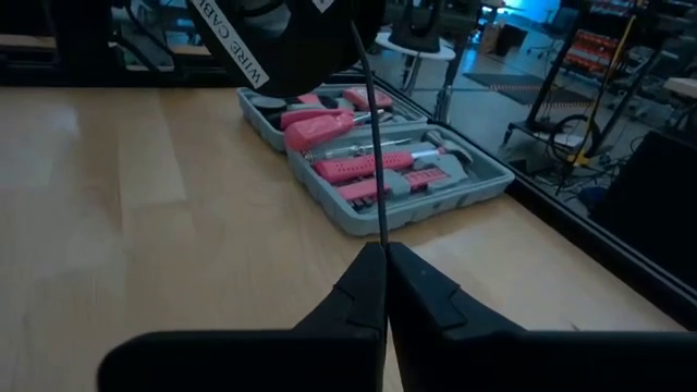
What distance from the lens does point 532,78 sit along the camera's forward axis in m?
3.993

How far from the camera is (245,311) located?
20.0 centimetres

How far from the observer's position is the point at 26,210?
0.753 ft

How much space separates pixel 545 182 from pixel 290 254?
88.17 inches

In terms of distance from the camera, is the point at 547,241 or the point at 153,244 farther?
the point at 547,241

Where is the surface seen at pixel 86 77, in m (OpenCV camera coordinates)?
(-0.289, -0.131, 0.381)

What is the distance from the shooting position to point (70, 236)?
219mm

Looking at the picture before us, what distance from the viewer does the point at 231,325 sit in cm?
19.3

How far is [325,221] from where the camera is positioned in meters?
0.278

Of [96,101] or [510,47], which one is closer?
[96,101]

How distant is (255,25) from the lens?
0.129 metres

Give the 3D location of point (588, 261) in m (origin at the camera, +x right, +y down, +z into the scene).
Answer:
(0.204, 0.056, 0.302)

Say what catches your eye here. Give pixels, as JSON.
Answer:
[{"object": "single wire strand", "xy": [381, 233]}]

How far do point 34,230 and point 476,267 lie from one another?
0.982ft

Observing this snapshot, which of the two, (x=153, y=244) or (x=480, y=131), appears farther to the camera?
(x=480, y=131)

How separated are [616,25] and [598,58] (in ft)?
2.064

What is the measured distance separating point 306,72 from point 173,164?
21.9 centimetres

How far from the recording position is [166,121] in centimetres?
35.8
